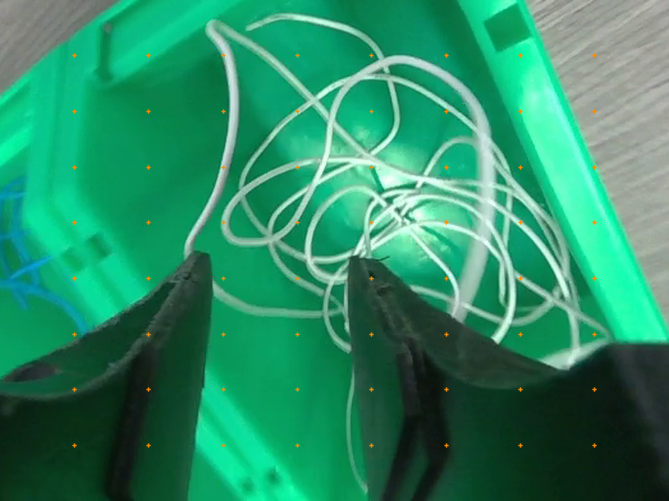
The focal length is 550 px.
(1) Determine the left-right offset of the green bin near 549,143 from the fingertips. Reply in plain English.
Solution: The lateral shift required before the jaws line up with the green bin near 549,143 is 53 millimeters to the right.
